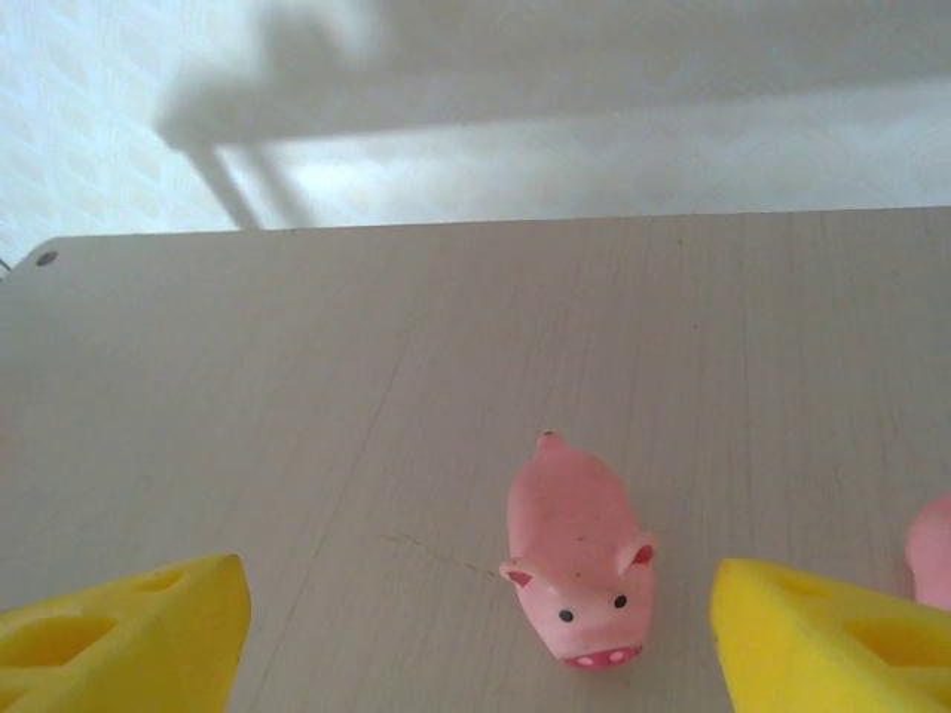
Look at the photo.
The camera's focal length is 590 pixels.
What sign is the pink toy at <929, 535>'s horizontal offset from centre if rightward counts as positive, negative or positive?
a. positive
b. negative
a
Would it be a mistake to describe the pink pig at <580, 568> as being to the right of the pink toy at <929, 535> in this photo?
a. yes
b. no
a
